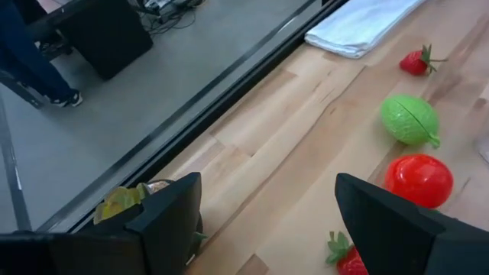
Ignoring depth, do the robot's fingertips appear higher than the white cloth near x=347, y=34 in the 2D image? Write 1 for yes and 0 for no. 0.
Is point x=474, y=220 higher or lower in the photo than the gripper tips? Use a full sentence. Point x=474, y=220 is lower in the photo.
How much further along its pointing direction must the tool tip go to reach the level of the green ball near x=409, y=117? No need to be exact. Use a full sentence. The forward offset of the green ball near x=409, y=117 from the gripper's fingertips along the gripper's axis is 16 centimetres.
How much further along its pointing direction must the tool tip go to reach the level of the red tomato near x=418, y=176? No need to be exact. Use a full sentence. The forward offset of the red tomato near x=418, y=176 from the gripper's fingertips along the gripper's axis is 11 centimetres.
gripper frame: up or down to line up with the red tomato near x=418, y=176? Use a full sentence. In the gripper's own frame, pointing straight at the red tomato near x=418, y=176 requires the gripper to move down.
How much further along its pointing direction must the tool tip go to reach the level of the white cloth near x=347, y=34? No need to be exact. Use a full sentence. The forward offset of the white cloth near x=347, y=34 from the gripper's fingertips along the gripper's axis is 36 centimetres.
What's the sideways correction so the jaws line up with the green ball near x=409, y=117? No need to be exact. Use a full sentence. Lining my fingers up with the green ball near x=409, y=117 takes a sideways move of 16 centimetres to the right.
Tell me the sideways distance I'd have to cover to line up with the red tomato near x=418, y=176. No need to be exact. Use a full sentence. The side offset from the fingertips to the red tomato near x=418, y=176 works out to 15 centimetres to the right.
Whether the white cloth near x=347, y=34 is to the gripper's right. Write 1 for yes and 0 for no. 1
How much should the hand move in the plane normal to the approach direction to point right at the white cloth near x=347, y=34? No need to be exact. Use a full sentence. Aligning the claw with the white cloth near x=347, y=34 in the gripper's own frame takes 16 centimetres to the right and 8 centimetres up.
